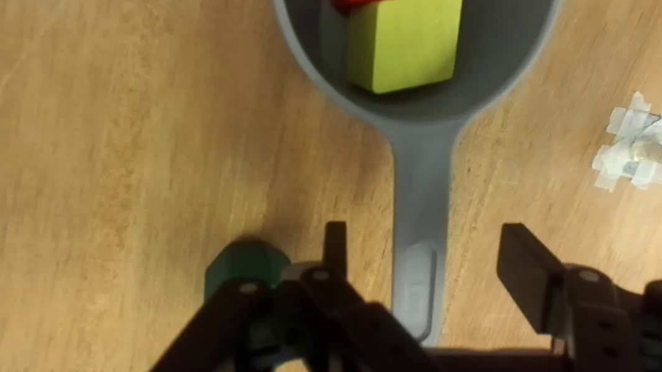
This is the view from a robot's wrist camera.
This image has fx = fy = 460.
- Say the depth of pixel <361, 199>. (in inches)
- 8.0 in
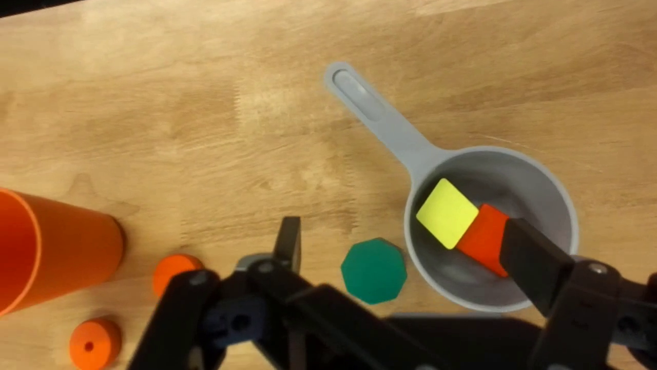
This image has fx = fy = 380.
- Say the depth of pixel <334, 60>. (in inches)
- 11.2 in
